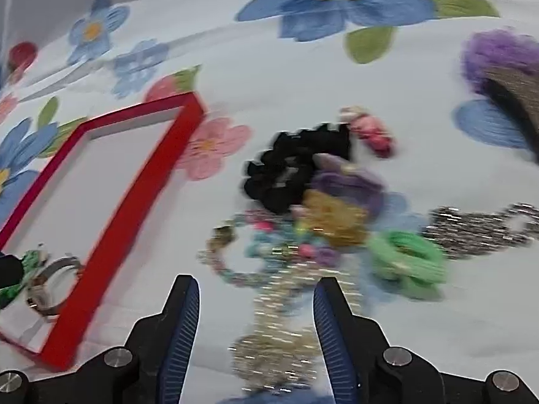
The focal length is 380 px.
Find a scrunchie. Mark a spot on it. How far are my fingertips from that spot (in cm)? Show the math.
Where the fingertips would meet: at (254, 292), depth ≈ 12.9 cm
Scrunchie: at (276, 181), depth ≈ 26.4 cm
Ahead = object depth - fingertip depth = 26.4 - 12.9 = 13.5 cm
Right of the fingertips ≈ 1.6 cm
Down from the fingertips ≈ -4.2 cm
Total distance = √(ahead² + right² + down²) = √(13.5² + 1.6² + (-4.2)²) = 14.2 cm
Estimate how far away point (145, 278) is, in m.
0.268
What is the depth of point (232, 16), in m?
0.490
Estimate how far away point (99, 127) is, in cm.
47.1
